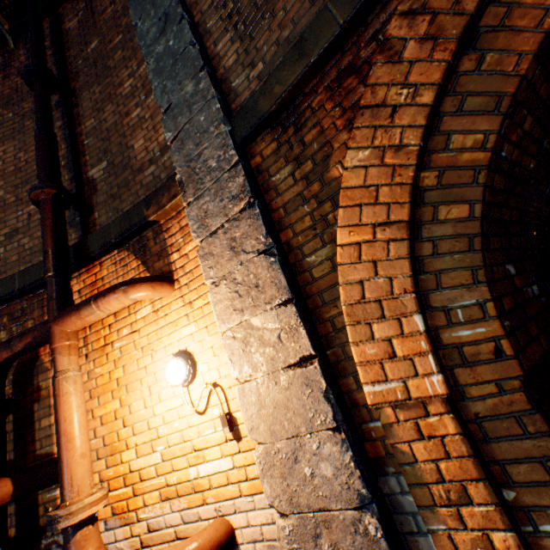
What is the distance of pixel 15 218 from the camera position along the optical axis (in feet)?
11.9

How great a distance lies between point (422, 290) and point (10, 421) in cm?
403

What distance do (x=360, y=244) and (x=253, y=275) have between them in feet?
2.49

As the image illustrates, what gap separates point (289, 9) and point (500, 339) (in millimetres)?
2739

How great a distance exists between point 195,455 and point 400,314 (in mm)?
1953

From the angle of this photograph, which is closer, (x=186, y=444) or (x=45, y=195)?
(x=186, y=444)

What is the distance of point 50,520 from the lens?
1.98 meters

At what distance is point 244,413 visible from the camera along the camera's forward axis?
1862mm

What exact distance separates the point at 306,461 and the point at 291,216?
1.58 metres

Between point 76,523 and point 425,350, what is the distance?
2.70 metres

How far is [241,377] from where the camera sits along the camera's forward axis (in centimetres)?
192

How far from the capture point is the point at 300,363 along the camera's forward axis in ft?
5.65

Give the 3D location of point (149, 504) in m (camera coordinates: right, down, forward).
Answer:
(-1.05, 1.90, 2.29)

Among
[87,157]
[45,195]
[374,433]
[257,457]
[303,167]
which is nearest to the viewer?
[374,433]

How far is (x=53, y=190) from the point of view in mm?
2959

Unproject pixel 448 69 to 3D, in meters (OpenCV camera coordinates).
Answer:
(0.86, -1.02, 1.36)

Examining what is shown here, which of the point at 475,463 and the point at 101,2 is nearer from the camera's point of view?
the point at 475,463

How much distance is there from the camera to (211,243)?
220cm

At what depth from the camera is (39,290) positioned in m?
3.23

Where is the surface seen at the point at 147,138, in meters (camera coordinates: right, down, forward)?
(-1.47, -1.57, 3.18)

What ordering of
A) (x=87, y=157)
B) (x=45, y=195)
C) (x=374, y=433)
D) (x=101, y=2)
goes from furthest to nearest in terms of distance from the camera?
1. (x=101, y=2)
2. (x=87, y=157)
3. (x=45, y=195)
4. (x=374, y=433)

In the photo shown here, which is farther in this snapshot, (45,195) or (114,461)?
(45,195)

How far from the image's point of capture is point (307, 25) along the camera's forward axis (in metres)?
2.06
